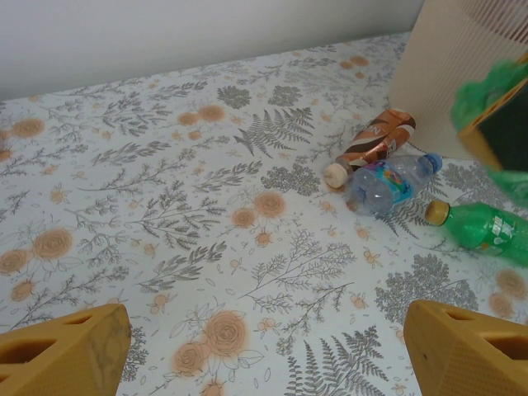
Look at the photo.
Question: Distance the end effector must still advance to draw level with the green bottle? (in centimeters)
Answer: 27.2

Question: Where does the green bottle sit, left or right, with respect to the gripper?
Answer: right

